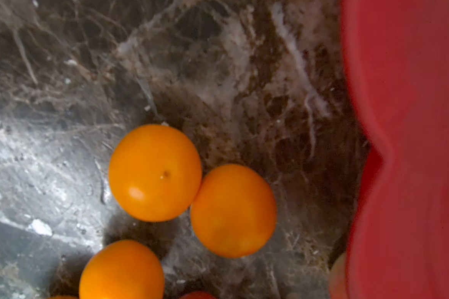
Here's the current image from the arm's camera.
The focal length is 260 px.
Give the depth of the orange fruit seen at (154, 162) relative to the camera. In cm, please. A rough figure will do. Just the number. 8
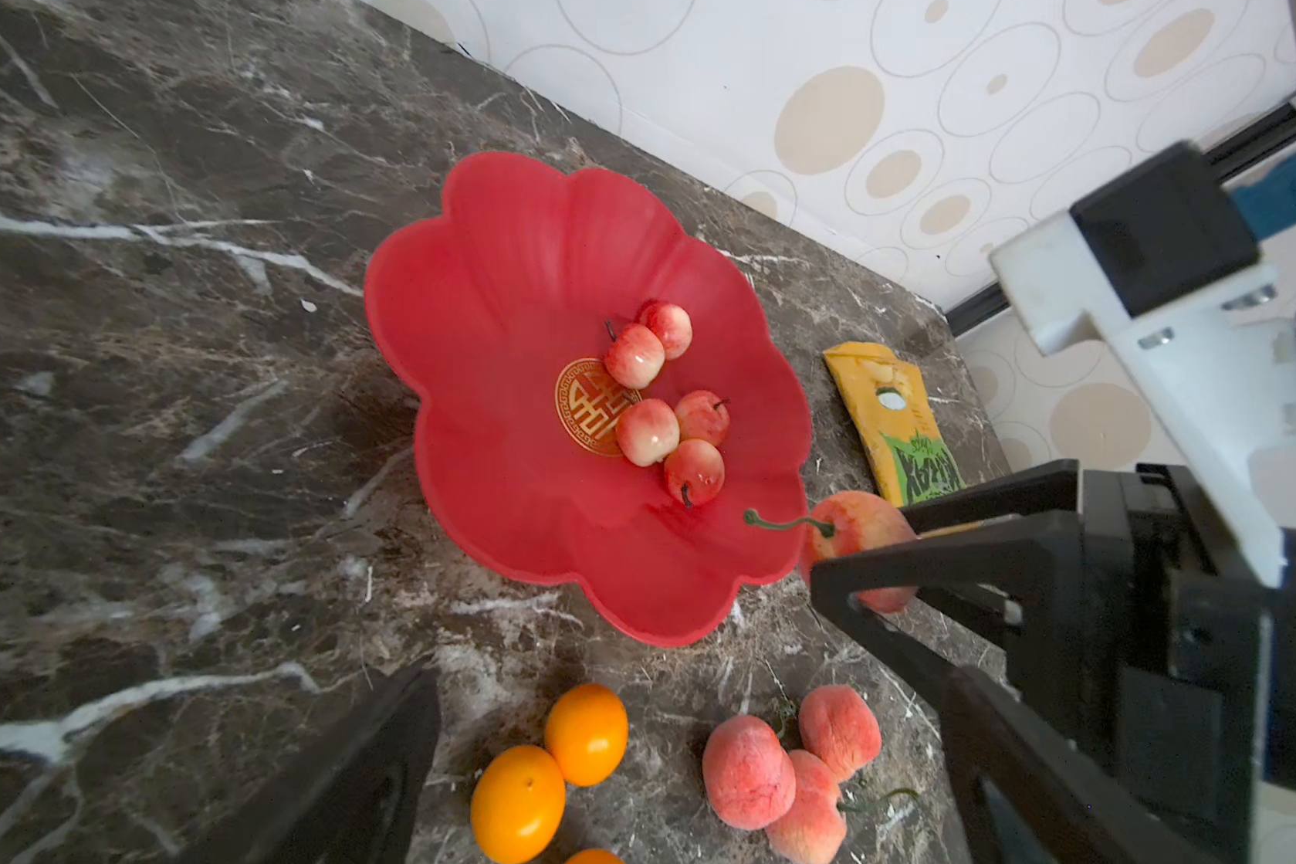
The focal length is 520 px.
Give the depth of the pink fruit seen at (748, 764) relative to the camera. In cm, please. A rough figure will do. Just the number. 23
